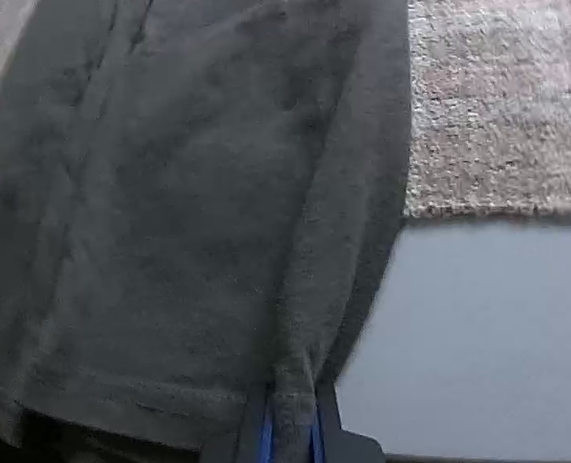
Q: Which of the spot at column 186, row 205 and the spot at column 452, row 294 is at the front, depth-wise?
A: The spot at column 452, row 294.
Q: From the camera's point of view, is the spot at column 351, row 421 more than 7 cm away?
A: Yes.
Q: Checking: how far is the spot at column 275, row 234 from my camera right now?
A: 14.5 cm.
